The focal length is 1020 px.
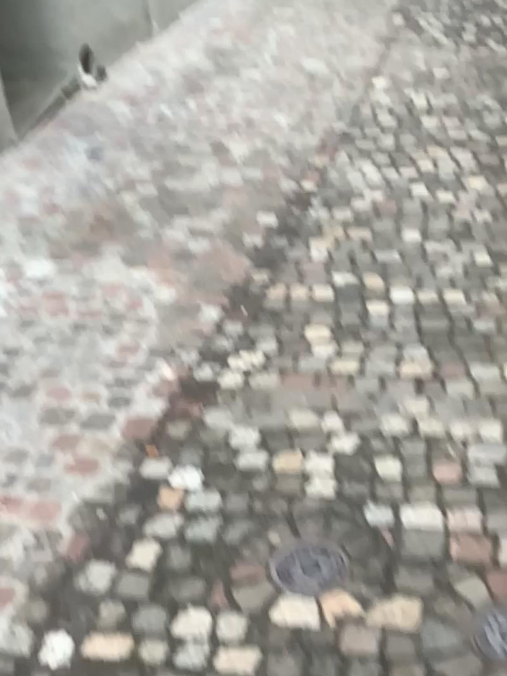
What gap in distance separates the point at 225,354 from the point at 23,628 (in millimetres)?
1184

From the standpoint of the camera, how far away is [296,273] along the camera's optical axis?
370 centimetres

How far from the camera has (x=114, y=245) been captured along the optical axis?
3983 mm

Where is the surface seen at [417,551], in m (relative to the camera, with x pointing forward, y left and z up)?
(2.41, -0.39, -0.51)

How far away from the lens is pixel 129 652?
2167 millimetres

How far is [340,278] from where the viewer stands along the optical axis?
3635mm

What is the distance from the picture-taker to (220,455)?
2746mm

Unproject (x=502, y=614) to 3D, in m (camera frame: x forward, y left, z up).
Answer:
(2.18, -0.54, -0.60)

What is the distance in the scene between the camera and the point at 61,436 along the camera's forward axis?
284 cm

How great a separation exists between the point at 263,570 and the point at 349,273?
61.0 inches

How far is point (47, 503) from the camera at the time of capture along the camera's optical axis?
2597 millimetres

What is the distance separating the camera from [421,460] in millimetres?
2666

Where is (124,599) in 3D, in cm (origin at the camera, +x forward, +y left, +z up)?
(230, 29, -58)

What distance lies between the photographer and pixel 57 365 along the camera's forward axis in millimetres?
3169
